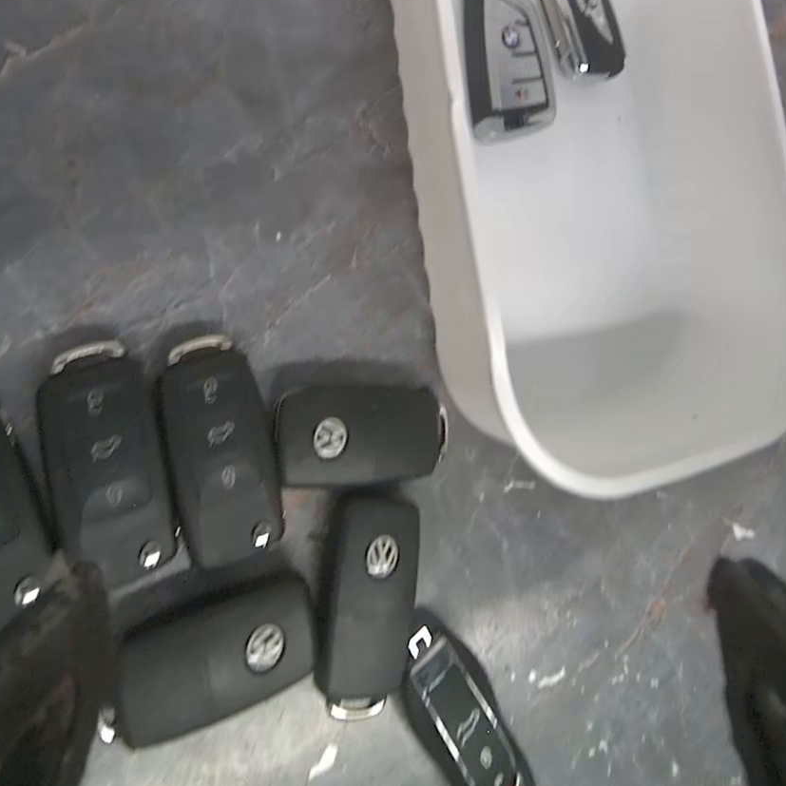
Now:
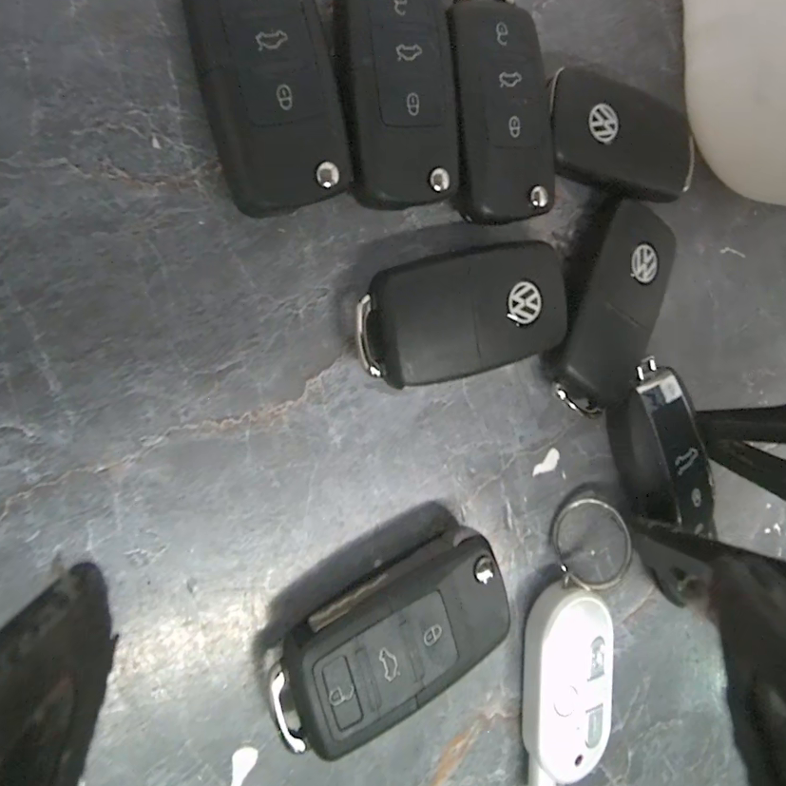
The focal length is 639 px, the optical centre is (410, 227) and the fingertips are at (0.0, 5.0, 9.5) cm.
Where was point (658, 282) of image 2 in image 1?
[402, 569]
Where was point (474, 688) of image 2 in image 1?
out of view
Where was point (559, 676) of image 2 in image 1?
out of view
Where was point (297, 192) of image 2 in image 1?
out of view
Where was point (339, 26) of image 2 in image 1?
[40, 435]
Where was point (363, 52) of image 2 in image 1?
[57, 464]
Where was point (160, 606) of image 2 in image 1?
out of view
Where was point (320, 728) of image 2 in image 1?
out of view
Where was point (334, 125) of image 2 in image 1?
[31, 541]
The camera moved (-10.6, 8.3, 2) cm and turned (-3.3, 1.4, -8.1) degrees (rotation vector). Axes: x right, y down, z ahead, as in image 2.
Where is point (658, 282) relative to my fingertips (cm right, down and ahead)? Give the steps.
Same point in image 1: (402, 569)
Lens distortion: small
Without the rotation = (402, 569) rotated by (3.3, -1.4, 8.1) degrees = (343, 518)
Parallax in x = 343 − 658 = -315 px
Pixels from centre = 343 − 410 = -67 px
Depth = (focal length × move right − pixels from centre × move ahead) ÷ parallax = (639 × (-10.6) − (-67) × 2) ÷ (-315) = (-6773.4 − (-134)) ÷ (-315) = -6639.4 ÷ (-315) = 21.1 cm
Right of the camera = (x − centre x) × depth ÷ focal length = (658 − 410) × 21.1 ÷ 639 = 8.2 cm
Down from the camera = (y − centre y) × depth ÷ focal length = (282 − 227) × 21.1 ÷ 639 = 1.8 cm
From the fingertips = (right, down, depth) − fingertips = (8.2, 1.8, 21.1) − (0.0, 5.0, 9.5) = (8.2, -3.2, 11.6) cm
Between the fingers? no
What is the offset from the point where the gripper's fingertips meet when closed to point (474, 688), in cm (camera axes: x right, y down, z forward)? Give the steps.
Same point in image 1: out of view, so can't triangulate
Depth ≈ 19.9 cm
Right of the camera ≈ 2.0 cm
Down from the camera ≈ 13.4 cm
From the fingertips = (right, down, depth) − fingertips = (2.0, 13.4, 19.9) − (0.0, 5.0, 9.5) = (2.0, 8.4, 10.4) cm
Between the fingers? no
